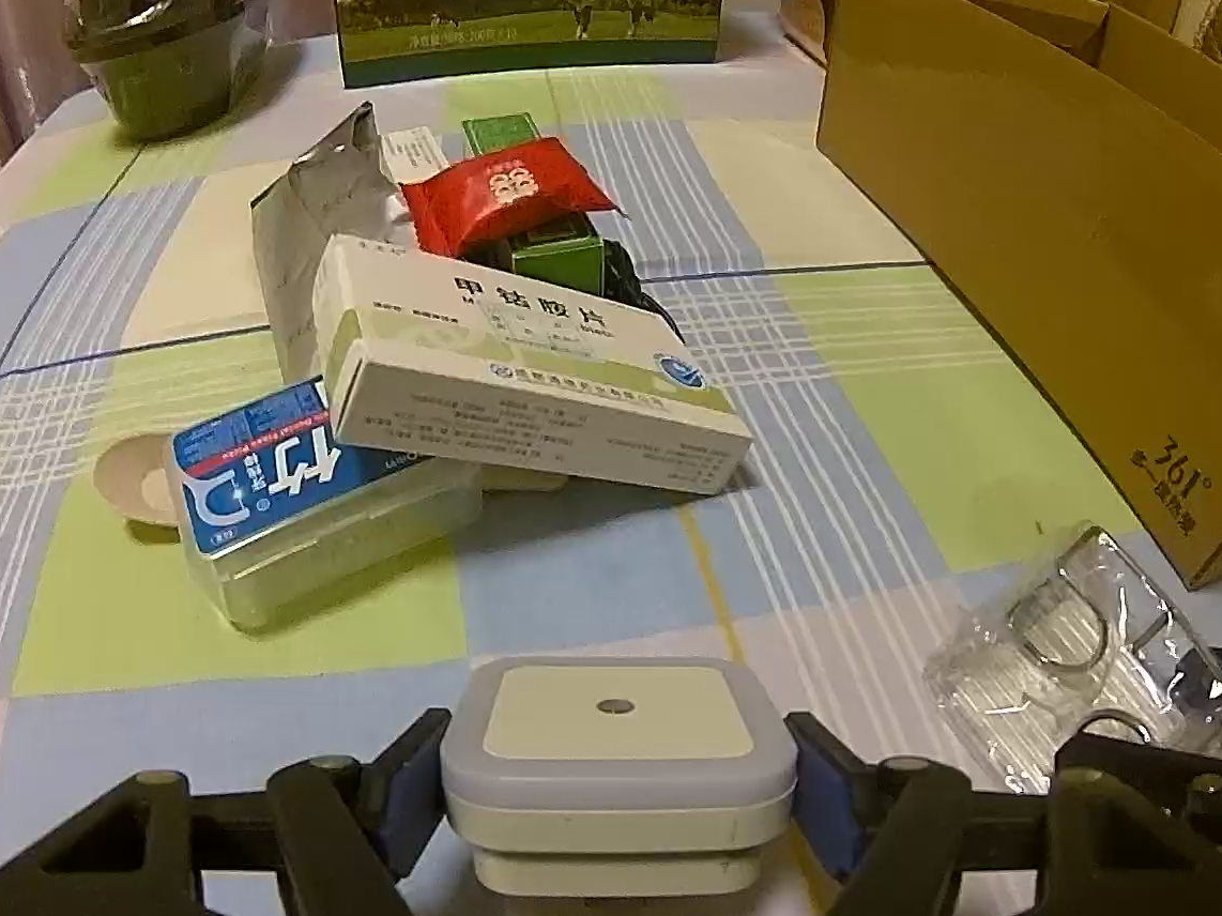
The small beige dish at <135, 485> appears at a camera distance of 0.24 m.
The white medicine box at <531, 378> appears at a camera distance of 0.20 m.
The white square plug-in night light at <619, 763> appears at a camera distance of 0.12 m.
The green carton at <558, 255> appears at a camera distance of 0.25 m.
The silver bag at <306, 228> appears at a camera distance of 0.26 m.
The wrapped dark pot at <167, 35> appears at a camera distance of 0.36 m.
